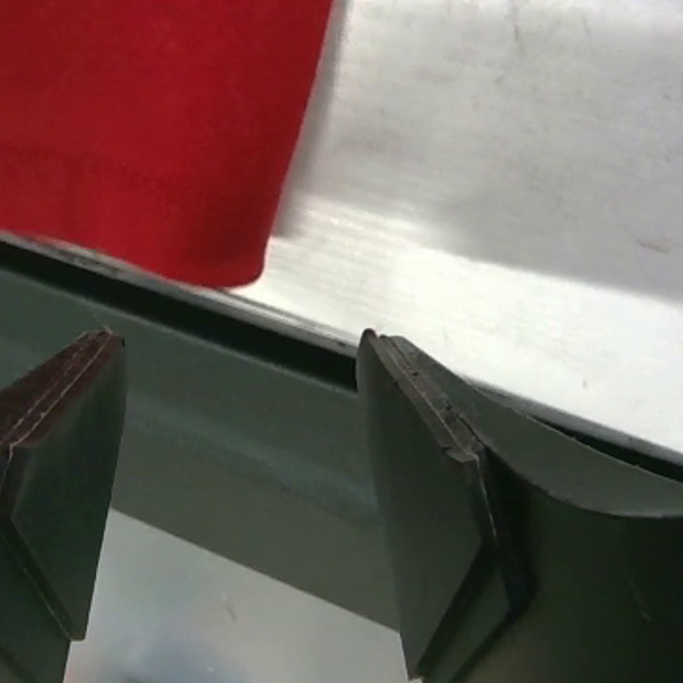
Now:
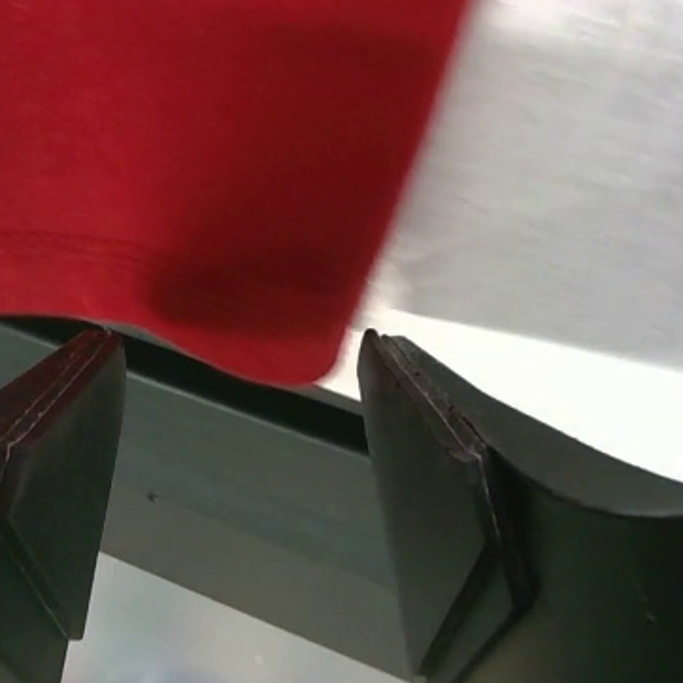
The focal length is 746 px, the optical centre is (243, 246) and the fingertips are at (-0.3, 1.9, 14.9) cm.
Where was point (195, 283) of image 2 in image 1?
[141, 193]
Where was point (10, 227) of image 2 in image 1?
out of view
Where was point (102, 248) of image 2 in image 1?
[58, 159]
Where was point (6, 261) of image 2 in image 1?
out of view
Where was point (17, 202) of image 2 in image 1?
out of view
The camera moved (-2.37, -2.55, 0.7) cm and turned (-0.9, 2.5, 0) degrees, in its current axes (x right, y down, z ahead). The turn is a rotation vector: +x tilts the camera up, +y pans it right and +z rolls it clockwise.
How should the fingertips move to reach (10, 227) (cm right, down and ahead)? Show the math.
Same point in image 1: out of view, so can't triangulate
Estimated depth ≈ 14.9 cm
Right of the camera = (x − centre x) × depth / focal length = (10 − 243) × 14.9 / 746 = -4.7 cm
Down from the camera = (y − centre y) × depth / focal length = (227 − 246) × 14.9 / 746 = -0.4 cm
Offset = (right, down, depth) − fingertips = (-4.7, -0.4, 14.9) − (-0.3, 1.9, 14.9) = (-4.4, -2.3, 0.0) cm
Would the fingertips close on that exact spot? no
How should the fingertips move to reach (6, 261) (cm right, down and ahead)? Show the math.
Same point in image 1: out of view, so can't triangulate
Estimated depth ≈ 15.3 cm
Right of the camera = (x − centre x) × depth / focal length = (6 − 243) × 15.3 / 746 = -4.9 cm
Down from the camera = (y − centre y) × depth / focal length = (261 − 246) × 15.3 / 746 = 0.3 cm
Offset = (right, down, depth) − fingertips = (-4.9, 0.3, 15.3) − (-0.3, 1.9, 14.9) = (-4.6, -1.6, 0.4) cm
Would the fingertips close on that exact spot? maybe
